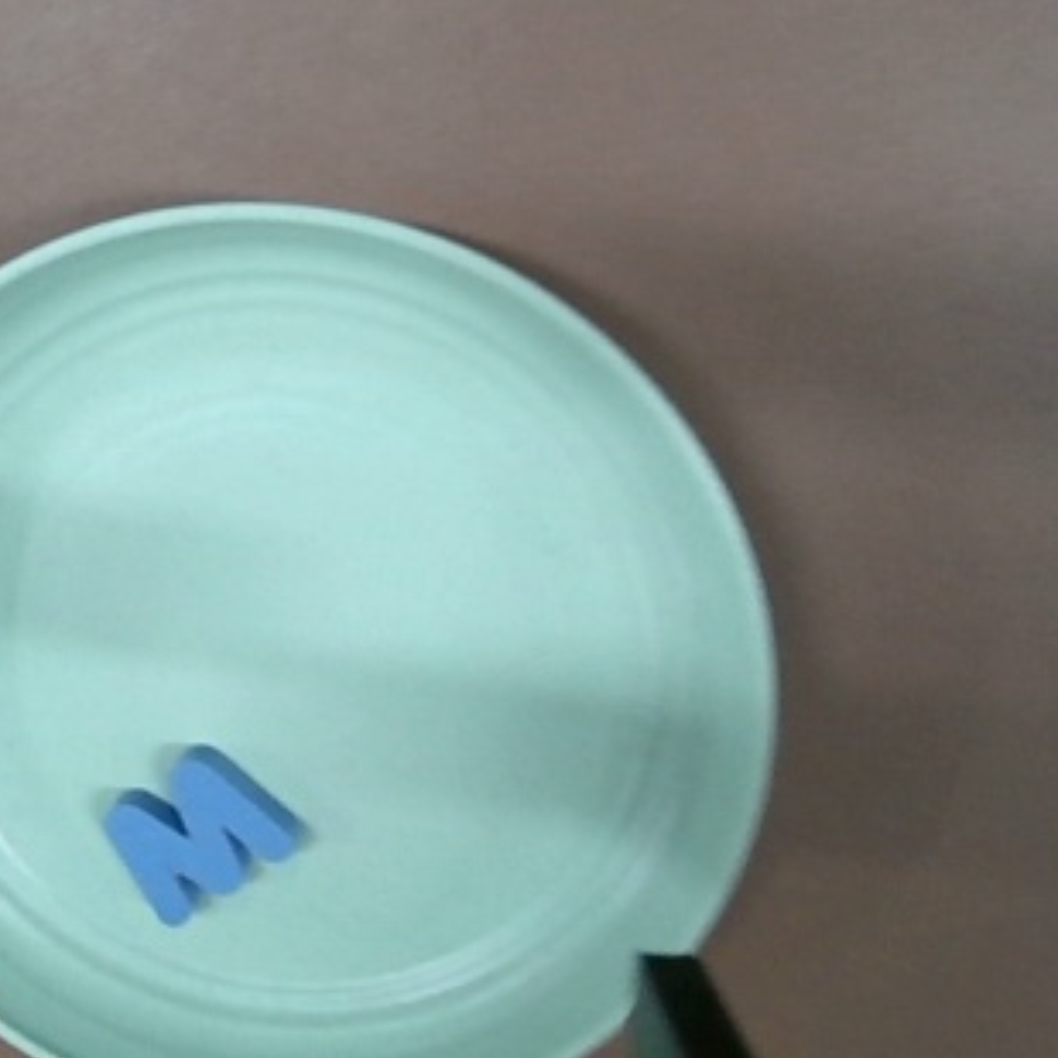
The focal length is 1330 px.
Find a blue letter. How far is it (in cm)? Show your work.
Pixel: (196, 833)
Edge pixels: (171, 781), (238, 885)
Apparent size = sqrt((238 - 171)**2 + (885 - 781)**2) = 124 px
True size ~ 2.8 cm
Depth = focal length * true size / apparent size = 1330 * 2.8 / 124 = 30.0 cm
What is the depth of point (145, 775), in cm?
29.6
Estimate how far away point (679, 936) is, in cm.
26.8
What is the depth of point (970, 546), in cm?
26.8
